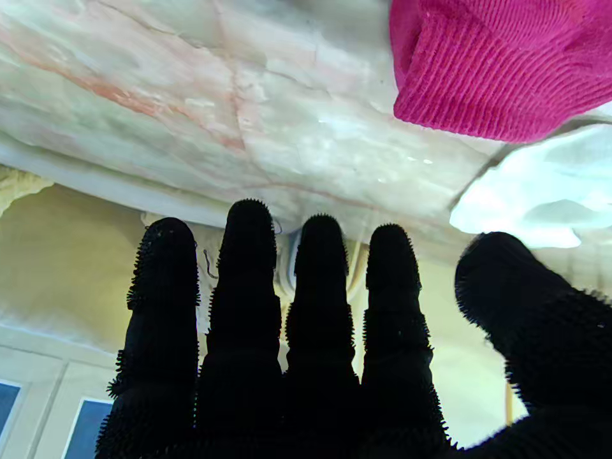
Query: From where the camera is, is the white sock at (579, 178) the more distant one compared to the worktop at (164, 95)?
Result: No.
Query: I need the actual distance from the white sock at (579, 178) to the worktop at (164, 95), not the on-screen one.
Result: The white sock at (579, 178) and the worktop at (164, 95) sit about 25.2 centimeters from each other.
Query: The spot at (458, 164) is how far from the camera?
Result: The distance between the camera and the spot at (458, 164) comes out to 20.9 centimeters.
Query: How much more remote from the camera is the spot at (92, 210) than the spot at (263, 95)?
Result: The extra depth of the spot at (92, 210) over the spot at (263, 95) is 30.9 centimeters.
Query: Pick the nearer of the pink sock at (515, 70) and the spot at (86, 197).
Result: Between the pink sock at (515, 70) and the spot at (86, 197), the lens is nearest to the pink sock at (515, 70).
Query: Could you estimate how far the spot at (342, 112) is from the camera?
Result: The spot at (342, 112) has a depth from the camera of 19.1 centimeters.
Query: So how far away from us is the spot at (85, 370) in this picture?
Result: The distance between the camera and the spot at (85, 370) comes out to 43.3 centimeters.
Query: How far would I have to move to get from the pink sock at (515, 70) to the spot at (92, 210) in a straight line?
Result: The distance of the pink sock at (515, 70) from the spot at (92, 210) is about 54.9 centimeters.
